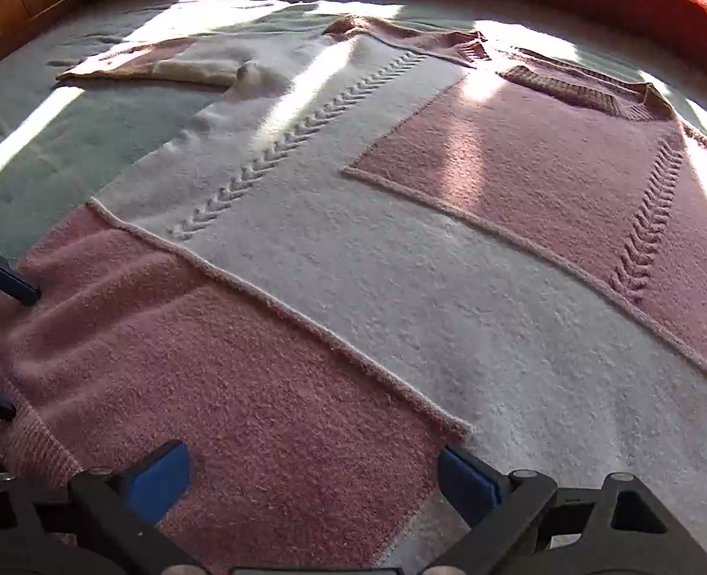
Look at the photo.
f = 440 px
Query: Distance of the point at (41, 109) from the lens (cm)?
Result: 44.5 centimeters.
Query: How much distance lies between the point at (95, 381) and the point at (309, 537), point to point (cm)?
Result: 13.4 centimeters.
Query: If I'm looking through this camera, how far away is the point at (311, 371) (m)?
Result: 0.190 meters.
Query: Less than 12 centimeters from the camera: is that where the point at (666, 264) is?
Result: No.
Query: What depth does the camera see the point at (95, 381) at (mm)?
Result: 196 millimeters.
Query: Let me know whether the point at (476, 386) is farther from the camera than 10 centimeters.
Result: Yes.
